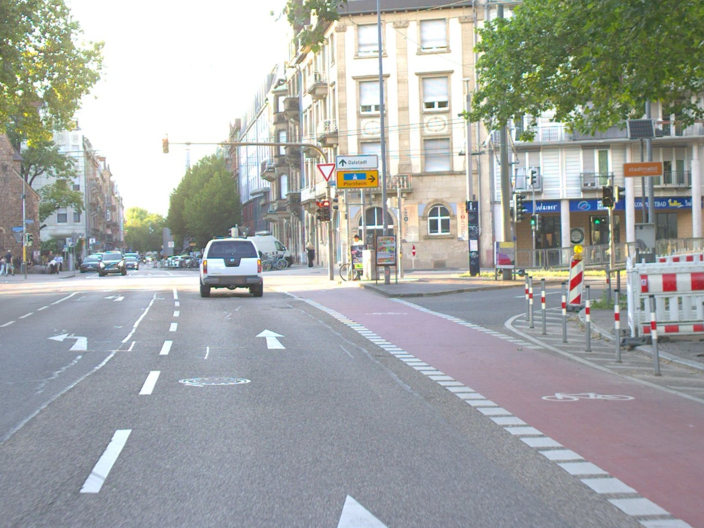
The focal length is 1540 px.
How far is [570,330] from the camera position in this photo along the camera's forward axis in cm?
2627

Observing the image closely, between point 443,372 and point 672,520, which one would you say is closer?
point 672,520

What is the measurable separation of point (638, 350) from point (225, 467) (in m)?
12.2

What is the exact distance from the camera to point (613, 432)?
1225cm

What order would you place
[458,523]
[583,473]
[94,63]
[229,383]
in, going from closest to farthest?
[458,523] < [583,473] < [229,383] < [94,63]

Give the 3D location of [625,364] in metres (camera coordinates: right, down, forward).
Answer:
(3.39, 1.24, 19.05)

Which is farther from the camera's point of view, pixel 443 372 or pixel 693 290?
pixel 693 290

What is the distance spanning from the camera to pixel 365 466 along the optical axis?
1038 centimetres

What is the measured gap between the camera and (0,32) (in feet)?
152

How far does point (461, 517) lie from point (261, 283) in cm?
3857

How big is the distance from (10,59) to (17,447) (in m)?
40.7

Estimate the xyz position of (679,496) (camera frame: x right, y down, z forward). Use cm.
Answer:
(196, 138, 917)

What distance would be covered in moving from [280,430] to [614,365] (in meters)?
7.76

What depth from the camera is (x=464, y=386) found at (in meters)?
16.0

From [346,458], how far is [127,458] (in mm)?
1527

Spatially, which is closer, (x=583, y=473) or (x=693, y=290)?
(x=583, y=473)

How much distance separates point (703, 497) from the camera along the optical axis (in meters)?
9.21

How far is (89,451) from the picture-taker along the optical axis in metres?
11.1

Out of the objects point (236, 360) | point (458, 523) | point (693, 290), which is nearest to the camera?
point (458, 523)

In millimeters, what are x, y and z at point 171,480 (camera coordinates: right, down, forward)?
(-1149, 1366, 9791)

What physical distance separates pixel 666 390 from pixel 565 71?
2870 cm

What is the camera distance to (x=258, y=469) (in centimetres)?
1029

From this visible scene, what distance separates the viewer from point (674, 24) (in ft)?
78.0
